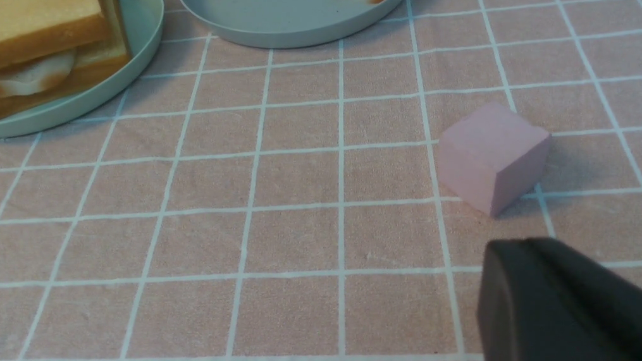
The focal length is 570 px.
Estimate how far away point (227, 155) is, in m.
0.328
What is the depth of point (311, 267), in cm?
26.8
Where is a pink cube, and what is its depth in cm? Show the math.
Pixel: (494, 146)
Edges: (445, 131), (535, 183)
Apparent size = sqrt((535 - 445)^2 + (183 - 131)^2) = 104 px
Actual size ≈ 5.0 cm
Distance = focal length * actual size / apparent size = 570 * 5.0 / 104 = 27.4 cm
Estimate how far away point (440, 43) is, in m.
0.369
